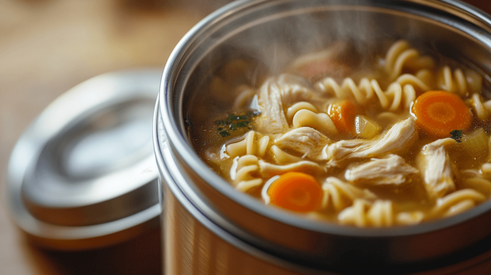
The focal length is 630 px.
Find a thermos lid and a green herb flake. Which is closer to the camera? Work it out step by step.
Thermos lid: at (88, 165), depth ≈ 27.9 cm
Green herb flake: at (234, 122), depth ≈ 20.5 cm
Compare the depths: 20.5 < 27.9
Closer to the camera: green herb flake
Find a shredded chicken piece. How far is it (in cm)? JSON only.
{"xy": [375, 145], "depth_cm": 19.3}
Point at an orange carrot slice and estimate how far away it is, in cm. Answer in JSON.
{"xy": [441, 113], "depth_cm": 20.0}
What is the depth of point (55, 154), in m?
0.286
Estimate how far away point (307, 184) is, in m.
0.179
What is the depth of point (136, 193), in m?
0.262
